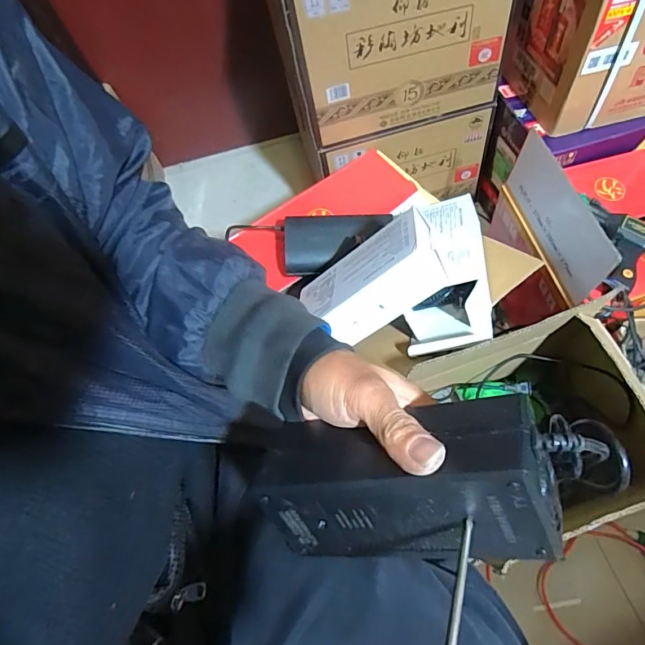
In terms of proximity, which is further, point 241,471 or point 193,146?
point 193,146

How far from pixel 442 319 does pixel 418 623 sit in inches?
14.12

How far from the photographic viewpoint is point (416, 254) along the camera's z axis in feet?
1.756

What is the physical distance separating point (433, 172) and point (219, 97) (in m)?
0.586

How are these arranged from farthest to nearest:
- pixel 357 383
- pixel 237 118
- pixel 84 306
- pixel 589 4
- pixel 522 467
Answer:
pixel 237 118
pixel 589 4
pixel 357 383
pixel 84 306
pixel 522 467

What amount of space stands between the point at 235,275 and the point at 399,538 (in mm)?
208

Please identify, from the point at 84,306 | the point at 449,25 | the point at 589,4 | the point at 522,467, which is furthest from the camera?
the point at 449,25

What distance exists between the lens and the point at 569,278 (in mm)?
654

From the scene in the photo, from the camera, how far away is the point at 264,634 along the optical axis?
1.413 ft

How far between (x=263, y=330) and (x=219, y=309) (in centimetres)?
3.8

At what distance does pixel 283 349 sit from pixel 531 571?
72.5cm

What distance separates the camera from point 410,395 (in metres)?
0.301

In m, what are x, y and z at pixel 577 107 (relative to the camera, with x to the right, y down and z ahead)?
(0.460, -0.387, 0.710)

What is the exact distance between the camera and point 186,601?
374 mm

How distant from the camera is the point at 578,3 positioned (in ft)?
1.905

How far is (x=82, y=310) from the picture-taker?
0.801ft

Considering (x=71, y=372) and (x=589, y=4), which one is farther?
(x=589, y=4)

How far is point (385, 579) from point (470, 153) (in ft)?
2.823

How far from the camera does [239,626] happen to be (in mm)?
428

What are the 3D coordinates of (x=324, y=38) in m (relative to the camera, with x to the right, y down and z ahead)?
(0.006, -0.450, 0.662)

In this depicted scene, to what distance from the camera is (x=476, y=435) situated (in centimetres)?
24.5

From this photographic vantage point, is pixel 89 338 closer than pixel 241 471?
Yes

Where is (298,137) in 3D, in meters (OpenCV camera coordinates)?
(-0.059, -0.531, 1.238)
